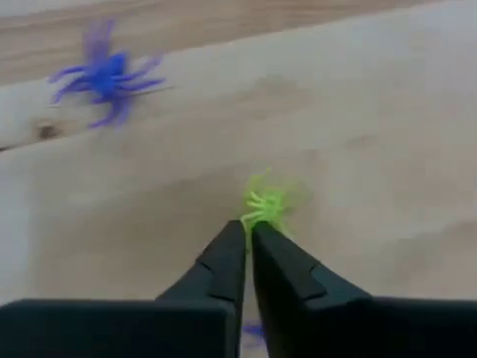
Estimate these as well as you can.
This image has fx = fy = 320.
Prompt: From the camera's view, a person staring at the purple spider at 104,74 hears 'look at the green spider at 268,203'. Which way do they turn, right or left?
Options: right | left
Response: right

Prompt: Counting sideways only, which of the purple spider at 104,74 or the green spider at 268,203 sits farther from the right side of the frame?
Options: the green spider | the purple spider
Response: the purple spider

